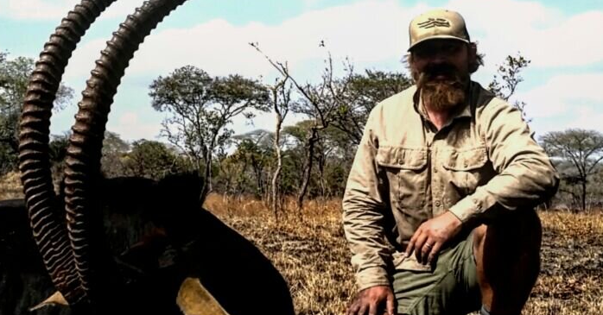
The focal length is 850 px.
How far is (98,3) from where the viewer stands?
3189 mm

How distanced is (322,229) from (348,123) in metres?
13.7

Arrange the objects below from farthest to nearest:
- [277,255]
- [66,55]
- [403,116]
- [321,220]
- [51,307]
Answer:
1. [321,220]
2. [277,255]
3. [403,116]
4. [51,307]
5. [66,55]

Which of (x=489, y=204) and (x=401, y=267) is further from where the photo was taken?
(x=401, y=267)

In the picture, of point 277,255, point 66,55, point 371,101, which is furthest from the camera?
point 371,101

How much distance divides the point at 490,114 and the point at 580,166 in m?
49.1

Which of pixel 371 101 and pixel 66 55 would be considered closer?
pixel 66 55

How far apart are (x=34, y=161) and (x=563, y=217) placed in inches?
551

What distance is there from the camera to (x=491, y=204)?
403 cm

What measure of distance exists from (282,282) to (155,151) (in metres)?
41.1

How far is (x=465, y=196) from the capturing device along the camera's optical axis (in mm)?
4579

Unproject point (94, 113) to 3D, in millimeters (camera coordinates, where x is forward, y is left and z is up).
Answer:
(3060, 748, 159)

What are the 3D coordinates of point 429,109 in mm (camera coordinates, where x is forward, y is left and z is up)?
(4646, -697, 261)

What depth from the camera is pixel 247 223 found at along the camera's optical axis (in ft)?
44.1

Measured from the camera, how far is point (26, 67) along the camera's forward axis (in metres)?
52.1

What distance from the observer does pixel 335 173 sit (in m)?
38.5

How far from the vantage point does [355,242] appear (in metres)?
4.63

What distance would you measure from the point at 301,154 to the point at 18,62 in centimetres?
2009

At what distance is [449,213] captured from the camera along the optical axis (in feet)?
13.1

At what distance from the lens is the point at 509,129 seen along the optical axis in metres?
4.37

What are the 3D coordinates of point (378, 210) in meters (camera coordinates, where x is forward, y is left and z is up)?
(4.80, -0.44, -0.30)

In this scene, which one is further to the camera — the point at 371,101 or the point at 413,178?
the point at 371,101

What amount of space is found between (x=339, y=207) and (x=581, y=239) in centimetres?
695
